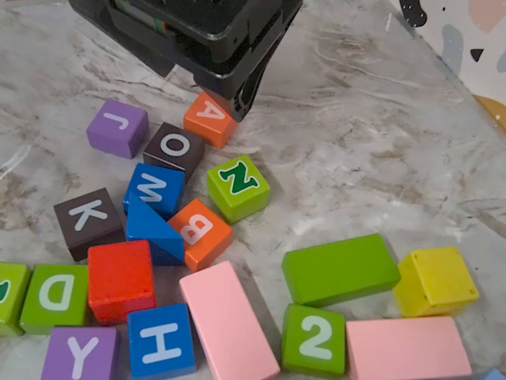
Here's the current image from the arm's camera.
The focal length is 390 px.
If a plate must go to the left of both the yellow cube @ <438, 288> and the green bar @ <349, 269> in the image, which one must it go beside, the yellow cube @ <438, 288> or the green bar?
The green bar.
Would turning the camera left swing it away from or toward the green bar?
Away from.
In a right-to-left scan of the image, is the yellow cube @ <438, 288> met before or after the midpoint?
Before.
